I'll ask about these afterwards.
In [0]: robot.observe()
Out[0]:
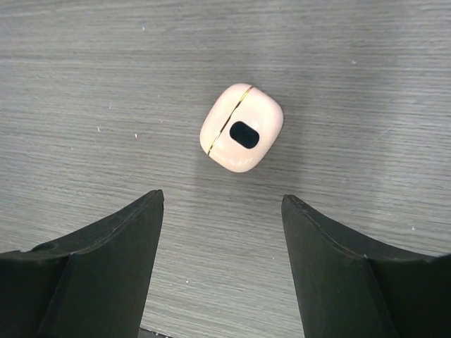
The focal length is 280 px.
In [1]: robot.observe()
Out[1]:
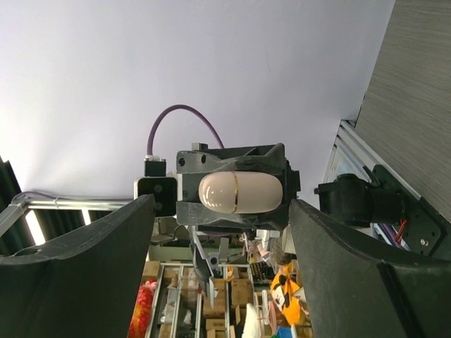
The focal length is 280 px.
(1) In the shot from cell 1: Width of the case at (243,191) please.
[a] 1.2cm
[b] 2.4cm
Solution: [b]
